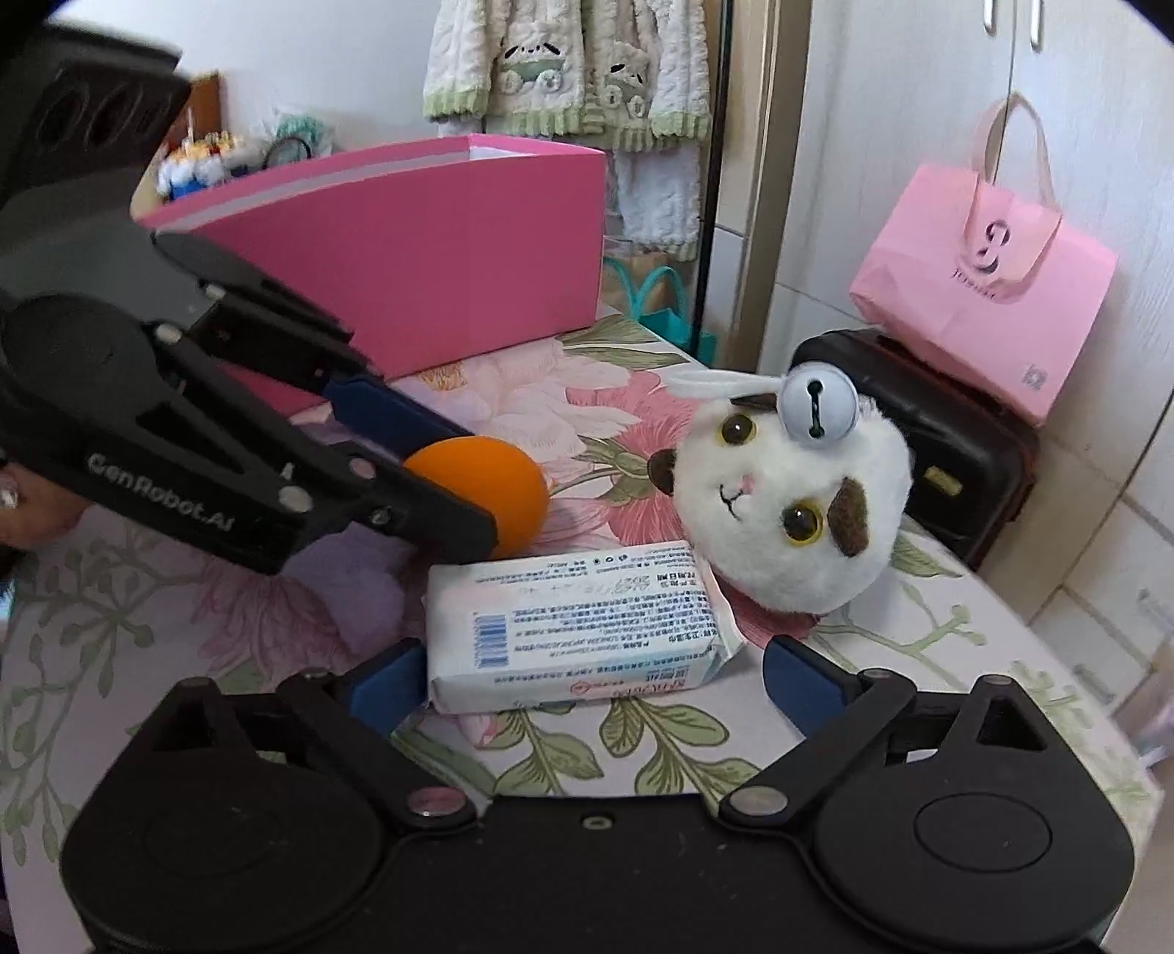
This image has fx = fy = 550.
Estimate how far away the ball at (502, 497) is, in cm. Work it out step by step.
Real span ≈ 4.1 cm
Opposite edges: (445, 440), (538, 533)
Span in pixels = √((538 - 445)² + (533 - 440)²) = 132 px
Depth = focal length · real span / span in pixels = 550 · 4.1 / 132 = 17.1 cm
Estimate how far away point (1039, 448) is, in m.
0.593
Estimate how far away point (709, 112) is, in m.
0.823
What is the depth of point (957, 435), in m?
0.530
